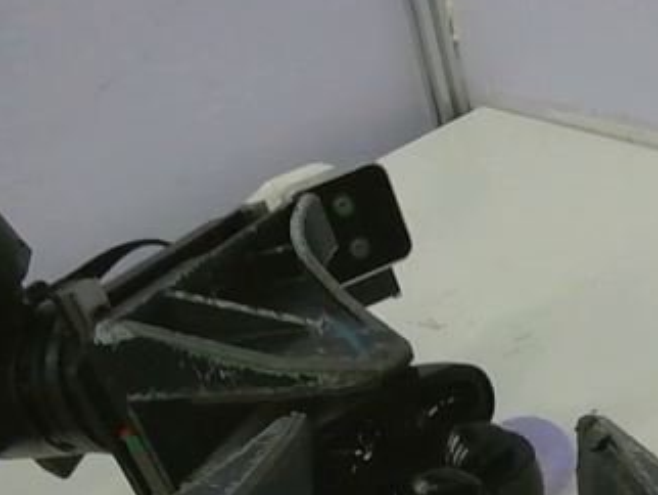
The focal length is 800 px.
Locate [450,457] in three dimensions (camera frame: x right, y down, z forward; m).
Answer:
(0.025, 0.044, 0.162)

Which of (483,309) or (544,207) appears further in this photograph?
(544,207)

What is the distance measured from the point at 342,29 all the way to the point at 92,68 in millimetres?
228

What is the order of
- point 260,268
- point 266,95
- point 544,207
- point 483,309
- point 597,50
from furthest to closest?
1. point 266,95
2. point 597,50
3. point 544,207
4. point 483,309
5. point 260,268

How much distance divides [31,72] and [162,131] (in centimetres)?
11.0

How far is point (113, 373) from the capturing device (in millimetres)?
209

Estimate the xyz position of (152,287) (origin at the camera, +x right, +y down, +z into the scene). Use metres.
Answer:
(-0.048, 0.012, 0.230)

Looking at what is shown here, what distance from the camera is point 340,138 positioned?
32.04 inches

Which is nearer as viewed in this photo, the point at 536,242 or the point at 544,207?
the point at 536,242

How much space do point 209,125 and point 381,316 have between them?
0.29 metres

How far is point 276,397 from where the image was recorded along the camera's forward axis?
7.38 inches

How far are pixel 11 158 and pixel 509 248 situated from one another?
400mm

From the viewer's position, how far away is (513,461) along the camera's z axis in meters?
0.16

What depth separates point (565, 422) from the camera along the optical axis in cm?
40.4

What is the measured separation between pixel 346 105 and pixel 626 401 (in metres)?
0.48

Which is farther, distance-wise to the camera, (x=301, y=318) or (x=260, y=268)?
(x=260, y=268)

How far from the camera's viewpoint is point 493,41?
766 mm

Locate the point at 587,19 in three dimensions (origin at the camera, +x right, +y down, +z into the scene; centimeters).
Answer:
(21.0, -18.5, 64.7)

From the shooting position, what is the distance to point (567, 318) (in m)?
0.48

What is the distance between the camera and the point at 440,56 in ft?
2.68

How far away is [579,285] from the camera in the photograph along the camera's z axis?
19.96 inches

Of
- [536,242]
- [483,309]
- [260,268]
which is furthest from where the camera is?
[536,242]

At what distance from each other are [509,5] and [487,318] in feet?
1.13
